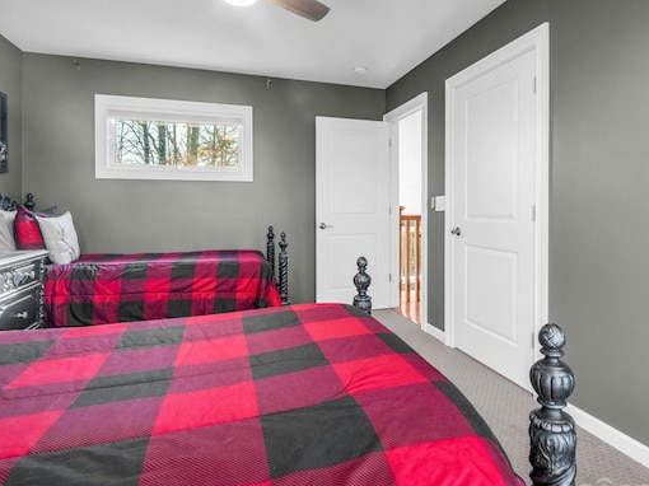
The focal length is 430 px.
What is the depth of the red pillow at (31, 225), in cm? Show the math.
Endpoints: (20, 206), (31, 249)
Real span ≈ 31.2 cm
Apparent span = √((31 - 20)² + (249 - 206)²) = 44 px
Depth = focal length · real span / apparent span = 430 · 31.2 / 44 = 304.9 cm
